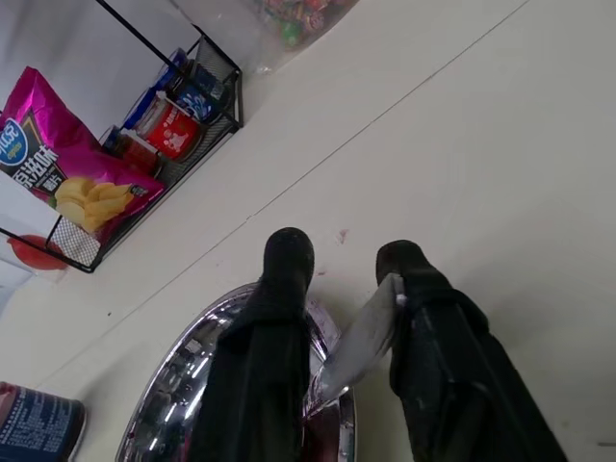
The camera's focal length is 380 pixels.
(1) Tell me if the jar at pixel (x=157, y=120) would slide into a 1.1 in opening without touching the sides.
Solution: no
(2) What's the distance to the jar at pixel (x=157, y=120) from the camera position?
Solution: about 44.5 cm
